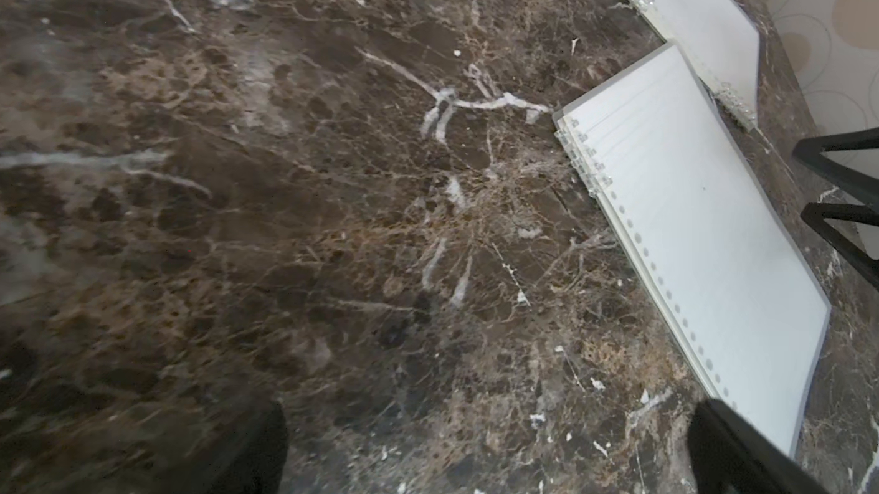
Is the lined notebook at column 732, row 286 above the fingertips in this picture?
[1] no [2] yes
[2]
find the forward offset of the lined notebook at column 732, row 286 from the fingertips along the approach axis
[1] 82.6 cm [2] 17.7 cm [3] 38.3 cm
[2]
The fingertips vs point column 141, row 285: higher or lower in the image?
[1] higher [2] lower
[2]
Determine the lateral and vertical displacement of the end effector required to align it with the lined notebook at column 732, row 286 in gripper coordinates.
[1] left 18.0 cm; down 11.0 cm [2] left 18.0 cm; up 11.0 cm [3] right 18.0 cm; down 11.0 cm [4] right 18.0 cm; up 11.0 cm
[3]
